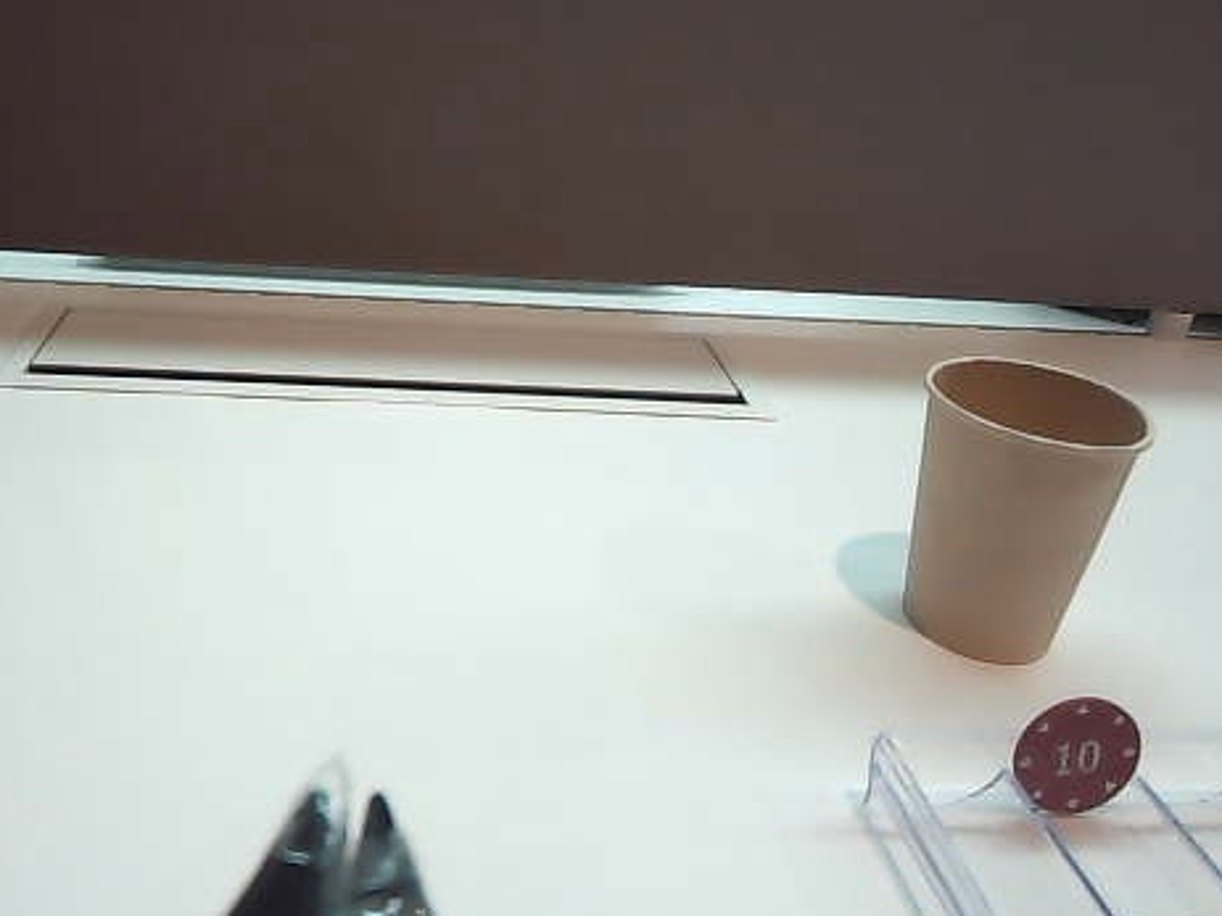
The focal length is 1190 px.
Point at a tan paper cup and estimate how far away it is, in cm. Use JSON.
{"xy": [1030, 444], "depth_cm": 39.1}
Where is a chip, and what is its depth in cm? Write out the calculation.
Pixel: (1078, 748)
Endpoints: (1024, 790), (1132, 718)
Span in pixels = √((1132 − 1024)² + (790 − 718)²) = 130 px
True span ≈ 3.8 cm
Distance = focal length × true span ÷ span in pixels = 1190 × 3.8 ÷ 130 = 34.8 cm
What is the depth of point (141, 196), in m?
0.689
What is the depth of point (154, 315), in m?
0.686
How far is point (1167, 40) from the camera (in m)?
0.683
